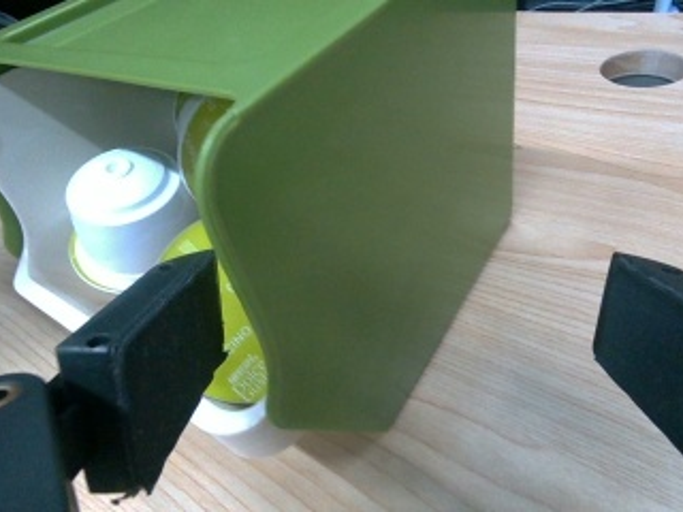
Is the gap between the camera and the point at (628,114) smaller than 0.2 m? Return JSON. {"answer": false}
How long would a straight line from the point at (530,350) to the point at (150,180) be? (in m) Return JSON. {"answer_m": 0.148}
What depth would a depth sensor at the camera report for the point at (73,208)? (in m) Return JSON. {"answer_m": 0.154}
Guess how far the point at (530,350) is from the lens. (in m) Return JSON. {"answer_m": 0.172}
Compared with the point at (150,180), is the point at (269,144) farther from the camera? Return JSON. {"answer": false}
